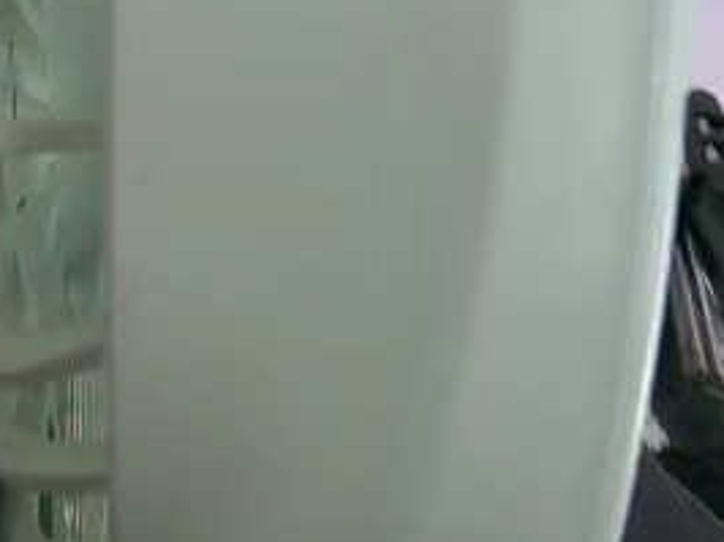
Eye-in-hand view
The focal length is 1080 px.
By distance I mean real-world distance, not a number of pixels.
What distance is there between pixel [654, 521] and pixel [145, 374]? around 3.4 cm
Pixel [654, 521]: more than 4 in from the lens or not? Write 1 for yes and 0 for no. 0
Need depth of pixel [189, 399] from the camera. around 5.2 cm
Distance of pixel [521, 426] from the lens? around 5.5 cm
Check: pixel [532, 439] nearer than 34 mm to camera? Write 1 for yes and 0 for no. 0
